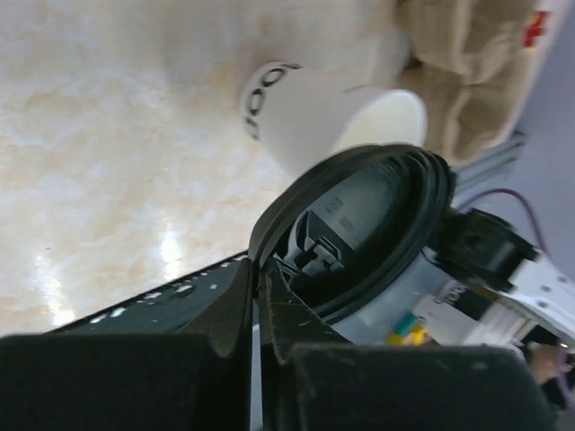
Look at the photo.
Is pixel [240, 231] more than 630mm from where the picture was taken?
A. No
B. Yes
A
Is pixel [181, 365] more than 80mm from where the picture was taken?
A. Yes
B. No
B
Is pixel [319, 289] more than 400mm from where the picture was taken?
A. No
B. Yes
A
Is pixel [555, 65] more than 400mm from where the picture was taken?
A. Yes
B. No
A
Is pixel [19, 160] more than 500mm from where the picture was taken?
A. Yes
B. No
B
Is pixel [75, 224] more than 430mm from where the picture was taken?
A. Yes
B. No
B
